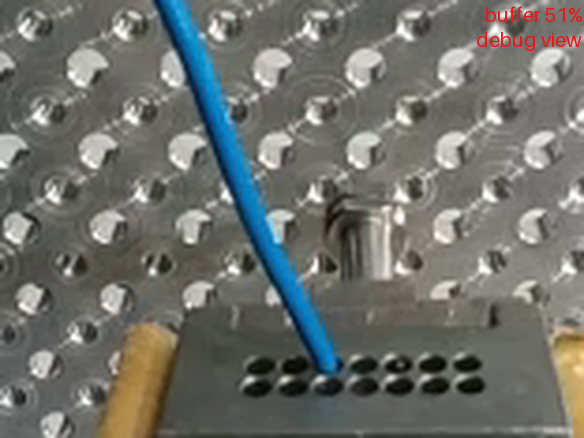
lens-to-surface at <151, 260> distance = 0.269 m.
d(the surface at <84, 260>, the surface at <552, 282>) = 0.111 m.
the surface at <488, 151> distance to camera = 0.249 m.
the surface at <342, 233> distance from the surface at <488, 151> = 0.038 m.
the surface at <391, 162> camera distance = 0.251 m.
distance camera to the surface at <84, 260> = 0.270 m.
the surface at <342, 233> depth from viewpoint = 0.256 m.
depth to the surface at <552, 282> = 0.266 m.
